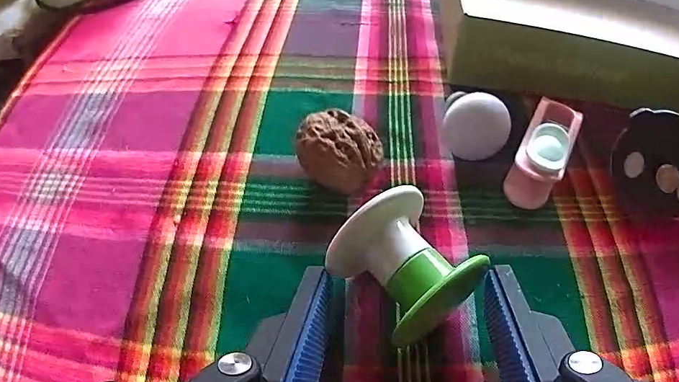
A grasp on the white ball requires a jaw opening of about 0.025 m.
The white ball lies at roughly 0.156 m from the camera.
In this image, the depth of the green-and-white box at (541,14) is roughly 0.255 m.
